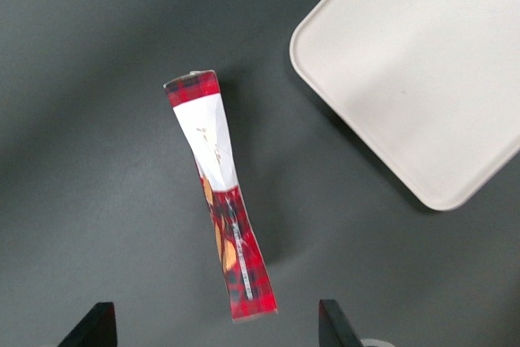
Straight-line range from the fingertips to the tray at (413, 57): 33.8 centimeters.
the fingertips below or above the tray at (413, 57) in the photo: Below.
